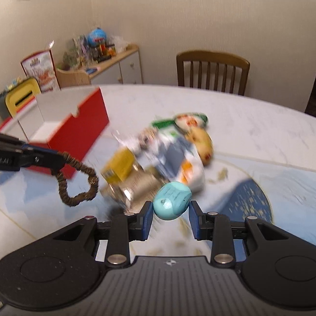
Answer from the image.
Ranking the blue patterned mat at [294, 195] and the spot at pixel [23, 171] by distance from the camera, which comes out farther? the spot at pixel [23, 171]
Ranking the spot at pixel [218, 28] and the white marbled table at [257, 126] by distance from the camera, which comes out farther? the spot at pixel [218, 28]
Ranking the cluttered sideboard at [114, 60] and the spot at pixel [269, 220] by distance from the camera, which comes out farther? the cluttered sideboard at [114, 60]
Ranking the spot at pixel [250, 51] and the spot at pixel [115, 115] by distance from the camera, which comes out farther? the spot at pixel [250, 51]
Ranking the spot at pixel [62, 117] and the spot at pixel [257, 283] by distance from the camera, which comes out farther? the spot at pixel [62, 117]
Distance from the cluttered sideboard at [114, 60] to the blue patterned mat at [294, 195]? Roughly 1017 mm in a straight line.
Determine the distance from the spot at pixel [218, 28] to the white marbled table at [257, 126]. Looks like 857 mm.
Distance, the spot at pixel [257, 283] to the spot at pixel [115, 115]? ~515 mm
